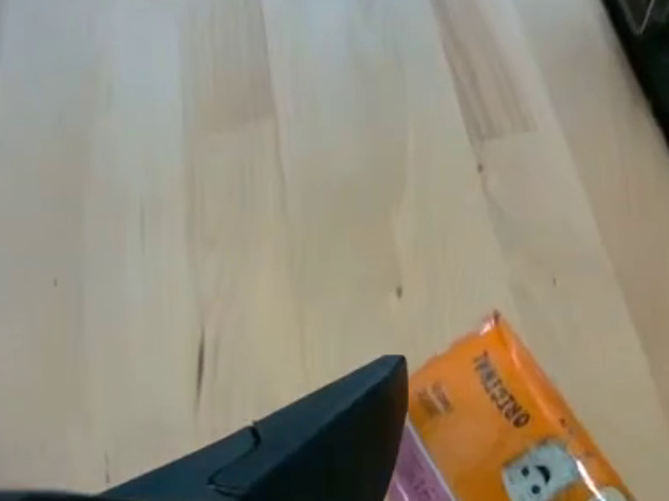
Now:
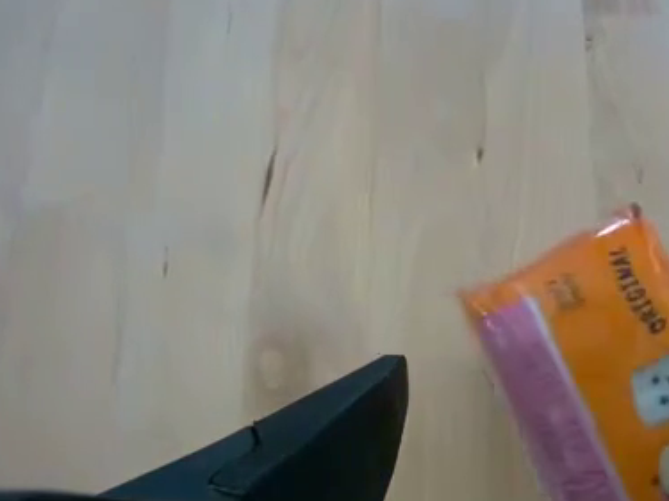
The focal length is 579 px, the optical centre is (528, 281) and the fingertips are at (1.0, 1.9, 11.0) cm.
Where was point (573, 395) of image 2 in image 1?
[449, 497]
